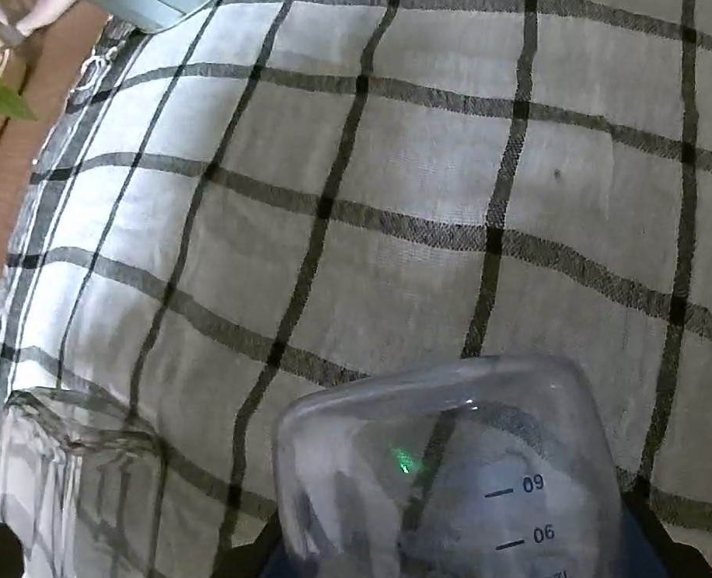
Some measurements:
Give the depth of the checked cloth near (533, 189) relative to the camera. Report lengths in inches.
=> Around 5.5 in
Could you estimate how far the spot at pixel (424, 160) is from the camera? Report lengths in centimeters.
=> Around 15.7 cm
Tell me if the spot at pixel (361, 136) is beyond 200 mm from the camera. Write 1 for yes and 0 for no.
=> 0
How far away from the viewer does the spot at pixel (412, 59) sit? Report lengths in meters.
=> Around 0.172 m
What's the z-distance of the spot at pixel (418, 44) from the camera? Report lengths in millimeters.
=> Around 174 mm
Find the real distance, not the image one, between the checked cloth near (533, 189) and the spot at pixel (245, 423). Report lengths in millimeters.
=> Around 121 mm
